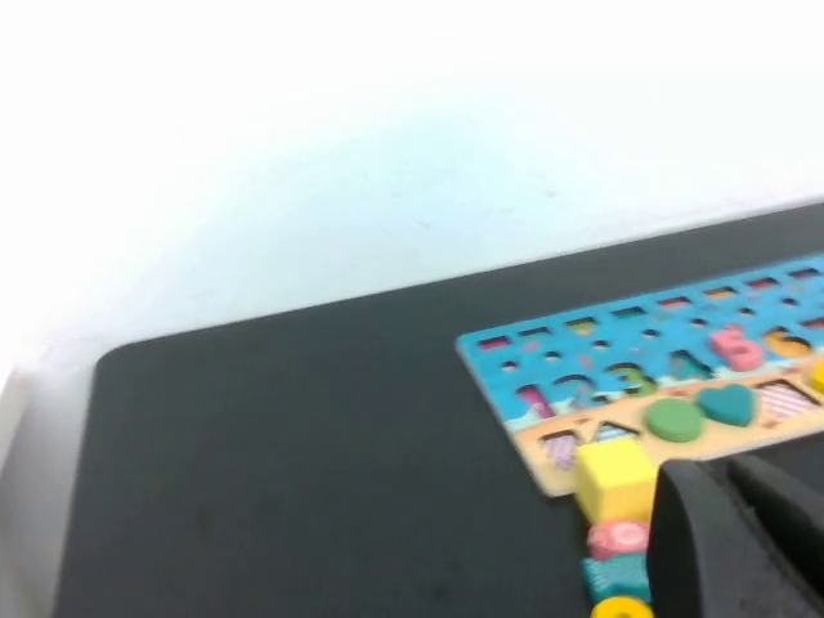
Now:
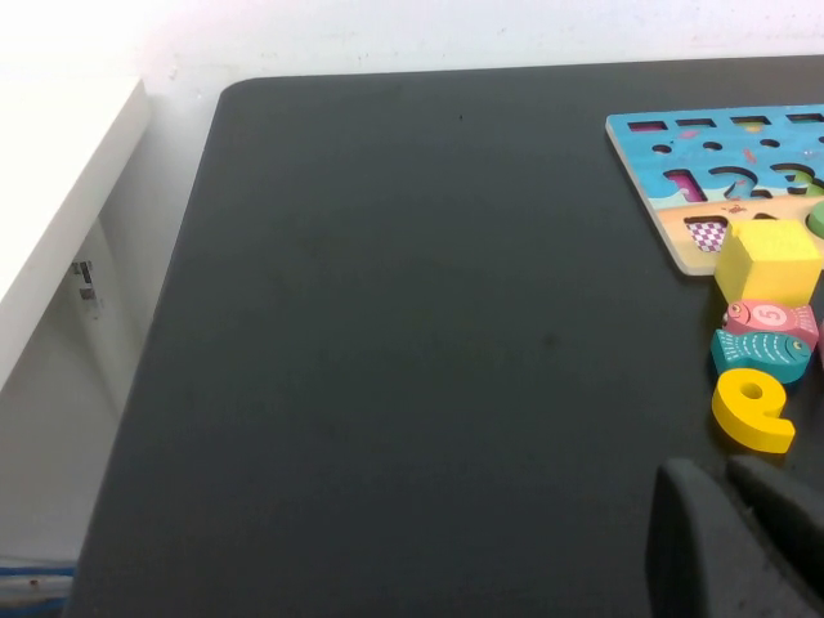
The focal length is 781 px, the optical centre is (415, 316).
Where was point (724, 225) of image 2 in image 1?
[575, 438]
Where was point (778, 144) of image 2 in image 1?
[608, 344]
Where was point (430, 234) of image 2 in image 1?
[314, 496]
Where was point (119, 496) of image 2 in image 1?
out of view
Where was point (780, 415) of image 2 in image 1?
out of view
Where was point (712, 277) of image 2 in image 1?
[573, 495]
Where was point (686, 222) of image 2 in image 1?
[543, 440]
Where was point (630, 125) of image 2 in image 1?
[479, 344]
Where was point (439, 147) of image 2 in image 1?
[311, 394]
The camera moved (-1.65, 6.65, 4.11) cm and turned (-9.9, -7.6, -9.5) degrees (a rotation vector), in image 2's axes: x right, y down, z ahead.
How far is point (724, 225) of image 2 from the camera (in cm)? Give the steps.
Same point in image 1: (575, 438)
Lens distortion: small
Corrected for the turn = (575, 438) rotated by (9.9, 7.6, 9.5) degrees = (671, 338)
Disparity in y = 338 − 225 = 113 px
Pixels from centre = 338 − 316 = 22 px
Depth = (focal length × move down − pixels from centre × move ahead) / disparity = (781 × 6.65 − 22 × 4.11) / 113 = (5193.65 − 90.42) / 113 = 5103.23 / 113 = 45.2 cm
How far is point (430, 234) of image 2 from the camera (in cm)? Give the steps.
Same point in image 1: (314, 496)
Lens distortion: small
Corrected for the turn = (314, 496) rotated by (9.9, 7.6, 9.5) degrees = (403, 347)
Disparity in y = 347 − 234 = 113 px
Pixels from centre = 347 − 316 = 31 px
Depth = (focal length × move down − pixels from centre × move ahead) / disparity = (781 × 6.65 − 31 × 4.11) / 113 = (5193.65 − 127.41) / 113 = 5066.24 / 113 = 44.8 cm
